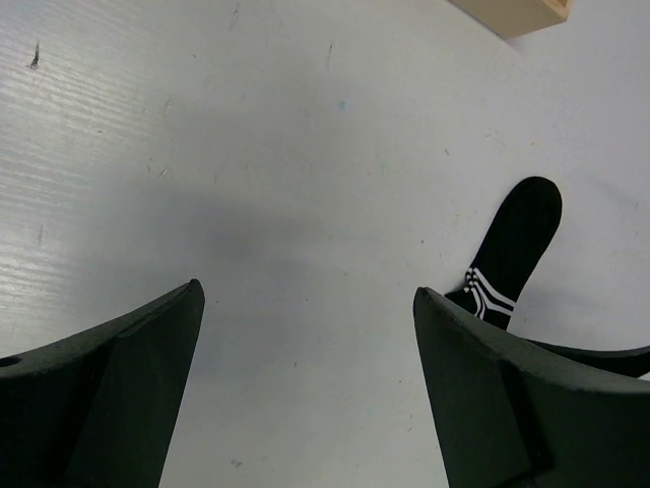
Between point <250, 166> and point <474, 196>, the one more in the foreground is point <250, 166>.
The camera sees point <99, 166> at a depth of 0.216 m.
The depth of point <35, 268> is 0.212 m.
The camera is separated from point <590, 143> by 0.414 m.
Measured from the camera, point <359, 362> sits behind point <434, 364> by 0.205 m.
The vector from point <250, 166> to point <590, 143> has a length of 0.369 m.
